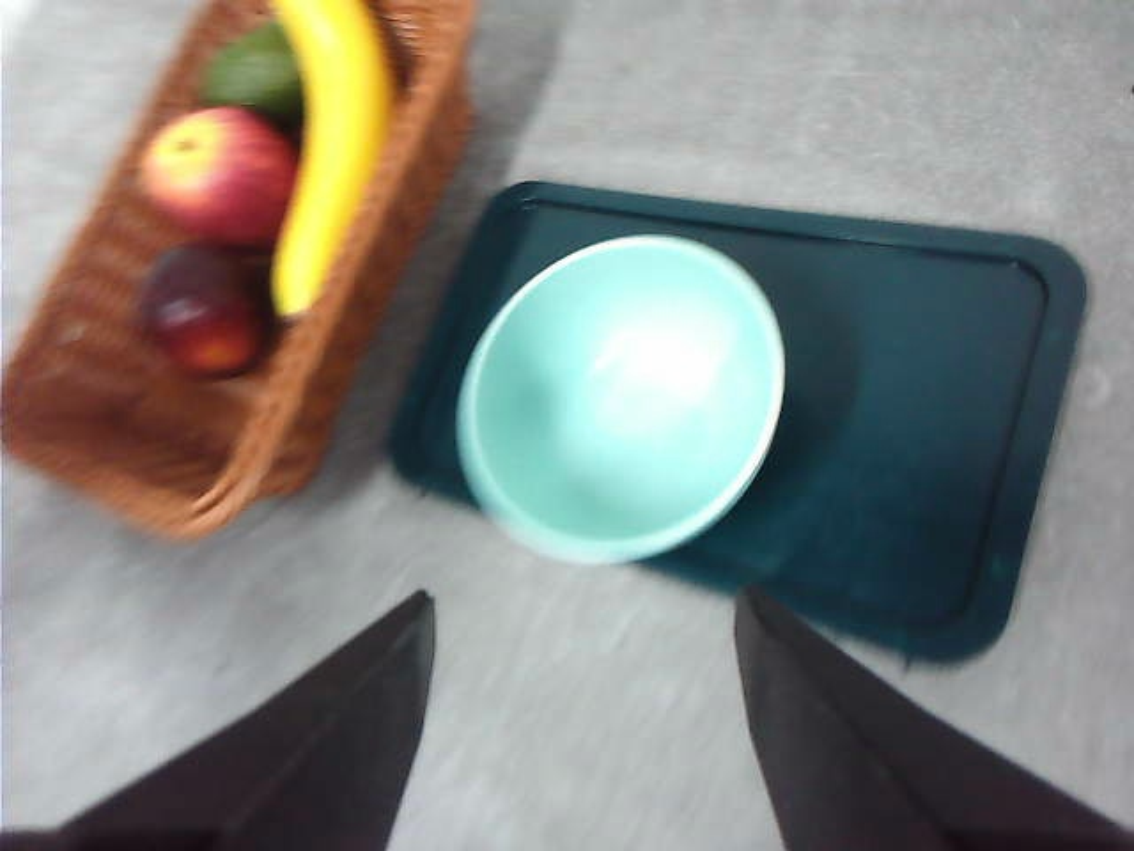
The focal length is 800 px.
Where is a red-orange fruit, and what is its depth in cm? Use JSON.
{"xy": [220, 174], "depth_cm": 38.9}
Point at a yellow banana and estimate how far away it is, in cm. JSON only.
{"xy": [330, 140], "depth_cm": 37.9}
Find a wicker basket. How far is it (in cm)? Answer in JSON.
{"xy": [107, 426], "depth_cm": 43.2}
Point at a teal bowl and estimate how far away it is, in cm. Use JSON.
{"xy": [621, 399], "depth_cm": 34.4}
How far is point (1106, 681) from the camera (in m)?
0.255
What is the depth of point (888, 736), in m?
0.079
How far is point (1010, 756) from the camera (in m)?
0.258
